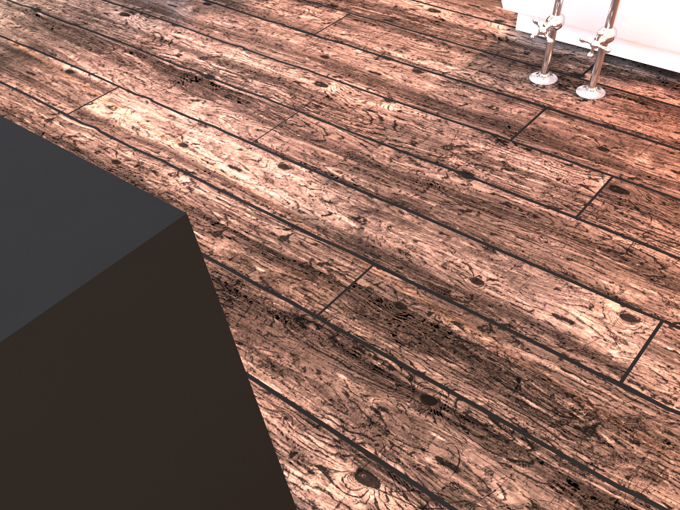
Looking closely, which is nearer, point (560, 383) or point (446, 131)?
point (560, 383)

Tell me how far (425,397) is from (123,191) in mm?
924

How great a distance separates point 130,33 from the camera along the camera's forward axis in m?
2.53

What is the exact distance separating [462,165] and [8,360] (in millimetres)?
1539

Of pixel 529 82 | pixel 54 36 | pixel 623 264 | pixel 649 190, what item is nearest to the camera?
pixel 623 264

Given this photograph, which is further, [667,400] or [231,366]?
[667,400]

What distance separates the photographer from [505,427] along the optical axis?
123 centimetres

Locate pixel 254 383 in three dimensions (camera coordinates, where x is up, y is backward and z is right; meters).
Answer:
(-0.26, -1.34, -0.18)

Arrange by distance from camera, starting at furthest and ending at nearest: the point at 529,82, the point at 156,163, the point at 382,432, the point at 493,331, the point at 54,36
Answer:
the point at 54,36, the point at 529,82, the point at 156,163, the point at 493,331, the point at 382,432

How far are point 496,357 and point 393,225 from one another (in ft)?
1.50

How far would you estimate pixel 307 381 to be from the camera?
1333 mm

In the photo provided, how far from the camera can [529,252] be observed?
155 cm

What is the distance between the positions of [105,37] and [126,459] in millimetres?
2302

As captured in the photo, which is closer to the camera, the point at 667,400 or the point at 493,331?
the point at 667,400

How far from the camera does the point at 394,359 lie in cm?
136

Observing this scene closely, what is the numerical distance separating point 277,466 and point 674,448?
2.57 feet

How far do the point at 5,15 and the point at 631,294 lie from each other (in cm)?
257

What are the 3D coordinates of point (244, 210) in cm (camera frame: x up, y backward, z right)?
(11, -173, -25)

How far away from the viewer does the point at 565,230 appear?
1596 millimetres

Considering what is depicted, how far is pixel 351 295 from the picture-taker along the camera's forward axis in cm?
149

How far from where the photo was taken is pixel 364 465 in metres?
1.20

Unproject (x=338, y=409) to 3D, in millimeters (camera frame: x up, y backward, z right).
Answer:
(-303, -1282, -4)

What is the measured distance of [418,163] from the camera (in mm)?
1831
